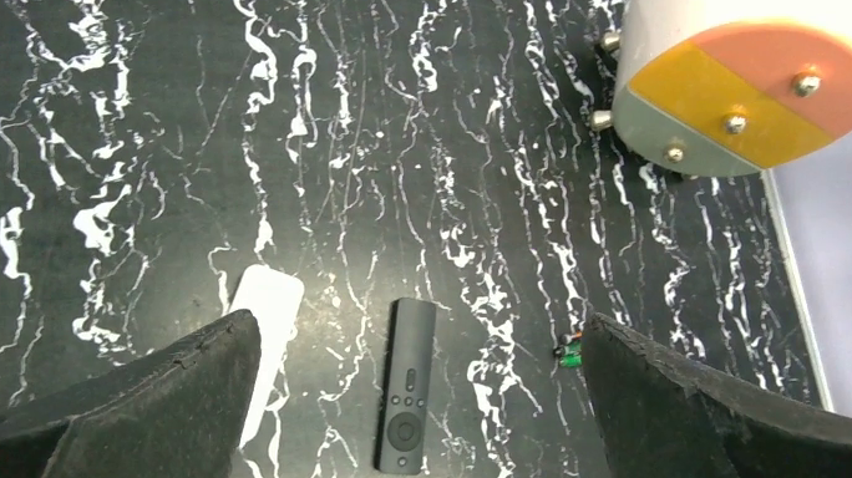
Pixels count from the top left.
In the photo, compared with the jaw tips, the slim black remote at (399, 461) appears lower.
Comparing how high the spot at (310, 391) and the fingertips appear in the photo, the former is lower.
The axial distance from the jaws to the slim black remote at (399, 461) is 75 mm.
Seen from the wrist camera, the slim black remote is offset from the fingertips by 22 mm left.
